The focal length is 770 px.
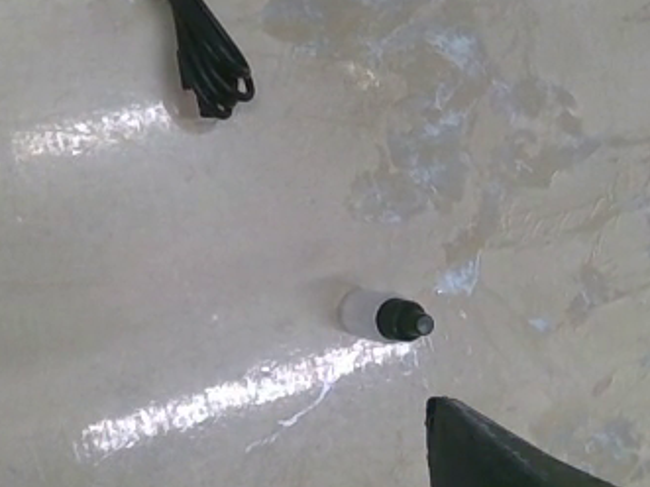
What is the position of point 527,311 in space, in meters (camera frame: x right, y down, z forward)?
(0.093, 0.032, 0.366)

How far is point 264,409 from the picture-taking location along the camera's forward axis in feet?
1.034

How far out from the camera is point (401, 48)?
1.116ft

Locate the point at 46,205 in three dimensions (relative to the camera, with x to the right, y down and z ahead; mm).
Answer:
(-105, -15, 281)

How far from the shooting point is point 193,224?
30.3cm

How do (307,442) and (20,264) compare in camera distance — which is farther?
(307,442)

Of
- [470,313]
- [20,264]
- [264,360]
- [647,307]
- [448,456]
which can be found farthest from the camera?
[647,307]

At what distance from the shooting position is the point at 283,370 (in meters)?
0.318

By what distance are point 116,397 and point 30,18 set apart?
14.8 centimetres

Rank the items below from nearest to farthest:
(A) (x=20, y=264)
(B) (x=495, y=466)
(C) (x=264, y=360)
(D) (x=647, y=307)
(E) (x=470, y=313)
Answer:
(B) (x=495, y=466) → (A) (x=20, y=264) → (C) (x=264, y=360) → (E) (x=470, y=313) → (D) (x=647, y=307)

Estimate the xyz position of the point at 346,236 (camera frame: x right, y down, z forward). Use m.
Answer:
(0.008, -0.003, 0.330)

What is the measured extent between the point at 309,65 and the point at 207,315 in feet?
0.367

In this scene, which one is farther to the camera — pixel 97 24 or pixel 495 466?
pixel 97 24

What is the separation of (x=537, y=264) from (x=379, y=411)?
0.103m

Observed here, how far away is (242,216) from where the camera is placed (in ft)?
1.023

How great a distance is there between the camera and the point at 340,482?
0.329m

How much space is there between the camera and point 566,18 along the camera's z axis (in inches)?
14.74

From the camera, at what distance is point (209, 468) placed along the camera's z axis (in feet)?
1.003

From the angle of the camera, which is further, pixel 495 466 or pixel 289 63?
pixel 289 63

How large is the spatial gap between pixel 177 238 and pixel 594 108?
210mm

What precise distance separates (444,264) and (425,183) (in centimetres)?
3.7

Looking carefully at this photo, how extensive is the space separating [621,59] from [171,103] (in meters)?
0.222

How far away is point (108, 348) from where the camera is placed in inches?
11.42
